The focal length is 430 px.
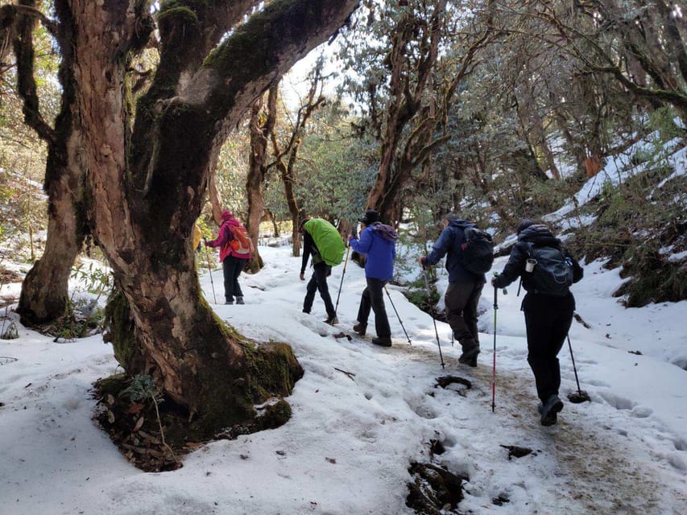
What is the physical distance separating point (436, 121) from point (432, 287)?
5.12 metres

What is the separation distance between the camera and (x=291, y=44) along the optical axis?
314cm

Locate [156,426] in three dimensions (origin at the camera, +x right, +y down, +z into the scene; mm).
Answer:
(-1404, 1268, 3234)

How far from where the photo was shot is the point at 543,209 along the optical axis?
606 inches

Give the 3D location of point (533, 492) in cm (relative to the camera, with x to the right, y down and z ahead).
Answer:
(146, 181, 331)

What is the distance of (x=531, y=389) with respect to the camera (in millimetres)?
5281

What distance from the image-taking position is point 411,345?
23.6 ft

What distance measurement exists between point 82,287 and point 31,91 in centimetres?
401

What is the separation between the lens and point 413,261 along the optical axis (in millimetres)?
16172

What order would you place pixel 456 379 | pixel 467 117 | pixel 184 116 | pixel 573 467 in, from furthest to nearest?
pixel 467 117
pixel 456 379
pixel 573 467
pixel 184 116

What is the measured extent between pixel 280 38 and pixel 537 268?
3.24 meters

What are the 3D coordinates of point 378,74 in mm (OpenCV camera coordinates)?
(900, -4651, 10930)

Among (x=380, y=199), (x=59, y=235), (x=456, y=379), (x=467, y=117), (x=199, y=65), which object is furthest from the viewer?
(x=380, y=199)

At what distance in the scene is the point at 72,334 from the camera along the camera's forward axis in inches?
261

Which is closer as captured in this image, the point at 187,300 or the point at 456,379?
the point at 187,300

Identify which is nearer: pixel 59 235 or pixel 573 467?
pixel 573 467

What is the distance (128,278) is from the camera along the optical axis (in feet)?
10.0

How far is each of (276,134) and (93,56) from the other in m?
15.5

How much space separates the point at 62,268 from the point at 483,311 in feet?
28.6

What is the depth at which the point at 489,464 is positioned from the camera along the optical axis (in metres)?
3.67

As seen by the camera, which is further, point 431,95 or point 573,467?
point 431,95

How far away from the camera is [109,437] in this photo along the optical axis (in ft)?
10.1

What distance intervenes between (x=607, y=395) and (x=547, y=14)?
560cm
